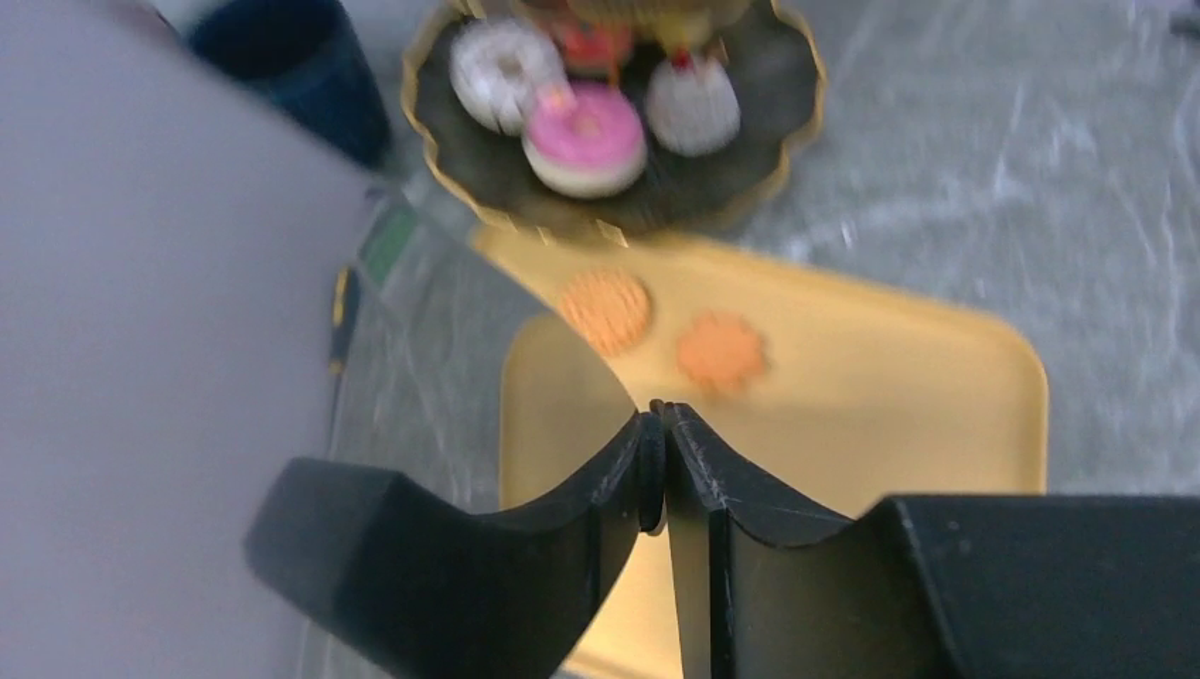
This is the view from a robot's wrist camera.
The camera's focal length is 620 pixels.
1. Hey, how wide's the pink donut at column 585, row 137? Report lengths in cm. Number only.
6.8
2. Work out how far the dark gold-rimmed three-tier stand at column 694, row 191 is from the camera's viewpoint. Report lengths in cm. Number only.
34.9
